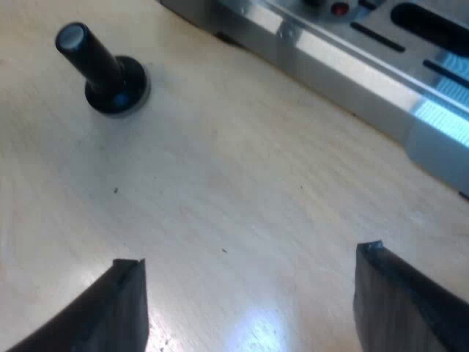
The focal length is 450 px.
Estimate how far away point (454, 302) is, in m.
0.086
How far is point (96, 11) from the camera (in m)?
0.390
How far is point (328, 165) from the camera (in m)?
0.301
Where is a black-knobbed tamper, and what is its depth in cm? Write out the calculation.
Pixel: (102, 70)
Edge pixels: (78, 22), (130, 108)
Apparent span = sqrt((130 - 78)^2 + (108 - 22)^2) = 100 px
True span: about 7.1 cm
Depth = focal length * true span / apparent span = 450 * 7.1 / 100 = 31.9 cm
